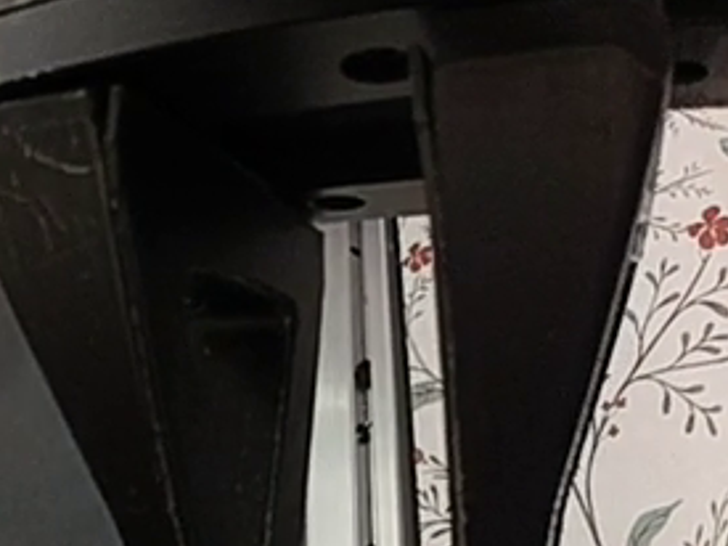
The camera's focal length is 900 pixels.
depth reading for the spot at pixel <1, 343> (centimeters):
52.2
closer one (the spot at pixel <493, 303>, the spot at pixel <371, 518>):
spot at pixel <493, 303>
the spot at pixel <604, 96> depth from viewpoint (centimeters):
7.1
